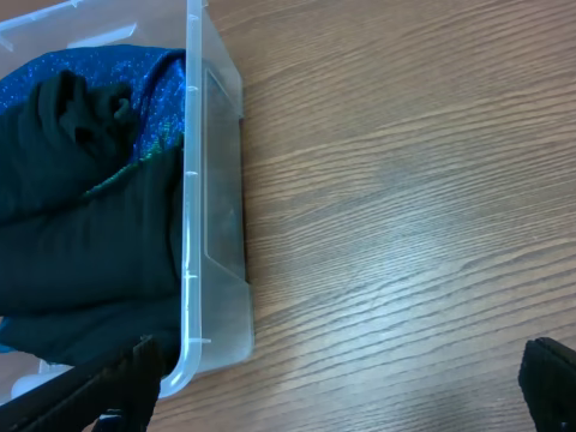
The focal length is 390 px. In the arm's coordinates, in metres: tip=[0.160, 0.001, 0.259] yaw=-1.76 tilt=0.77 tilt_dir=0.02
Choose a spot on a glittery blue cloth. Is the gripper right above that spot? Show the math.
Glittery blue cloth: at (143, 66)
Spot straight below the gripper: (400, 347)
Offset right in the image ≈ -0.227 m
Offset up in the image ≈ 0.252 m
Image right, in the arm's axes = (cos(yaw), sin(yaw)) = (cos(-1.76), sin(-1.76)) = (-0.188, -0.982)
Image up, in the arm's axes = (-sin(yaw), cos(yaw)) = (0.982, -0.188)
Move = offset right · image right + offset up · image up = -0.227 · (-0.188, -0.982) + 0.252 · (0.982, -0.188) = (0.290, 0.176) m
Target = tip + move = (0.160, 0.001) + (0.290, 0.176) = (0.450, 0.177) m
Distance to move = √(0.290² + 0.176²) = 0.339 m
Lined up (within 0.02 m)? 0.339 ≥ 0.02, so no
